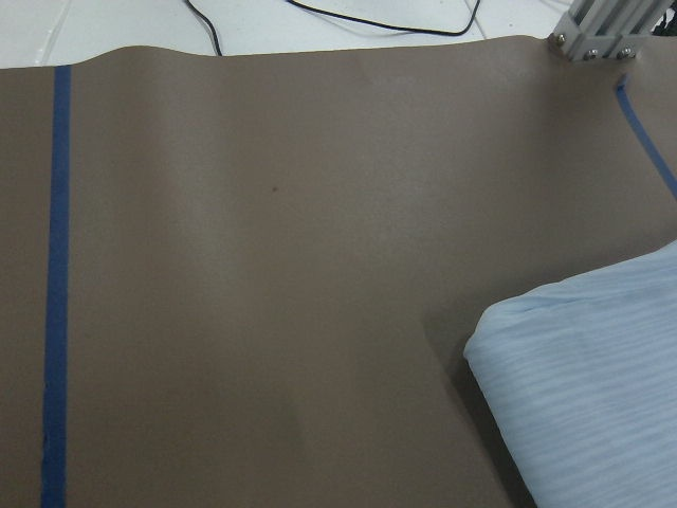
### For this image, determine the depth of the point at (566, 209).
About 32.2 cm.

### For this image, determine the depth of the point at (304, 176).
About 30.6 cm.

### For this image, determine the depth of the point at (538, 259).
About 30.2 cm.

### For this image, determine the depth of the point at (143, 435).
About 22.5 cm.

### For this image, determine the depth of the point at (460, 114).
About 35.0 cm.

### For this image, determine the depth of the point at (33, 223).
About 26.7 cm.

